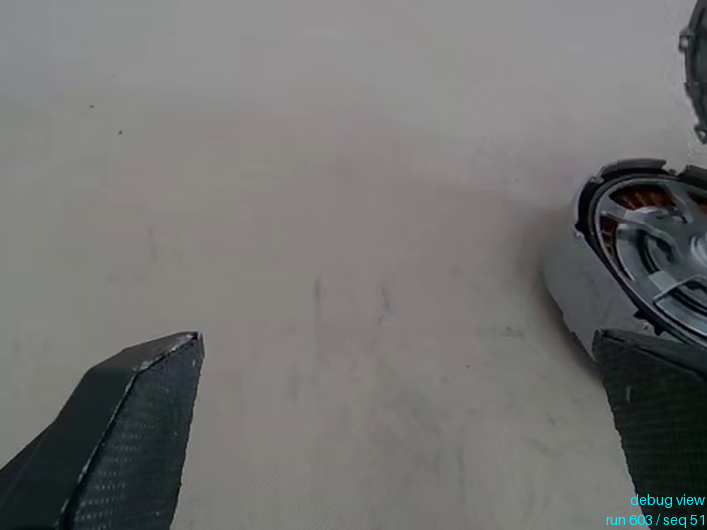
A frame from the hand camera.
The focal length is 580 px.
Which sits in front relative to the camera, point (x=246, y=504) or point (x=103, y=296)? point (x=246, y=504)
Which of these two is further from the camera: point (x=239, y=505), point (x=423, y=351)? point (x=423, y=351)
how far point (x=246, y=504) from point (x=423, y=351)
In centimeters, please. 6.3
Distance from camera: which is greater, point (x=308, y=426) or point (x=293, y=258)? point (x=293, y=258)
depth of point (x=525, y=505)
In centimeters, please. 13.2
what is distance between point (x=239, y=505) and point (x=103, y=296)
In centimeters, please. 7.1
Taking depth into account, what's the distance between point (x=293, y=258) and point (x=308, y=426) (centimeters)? 5.5
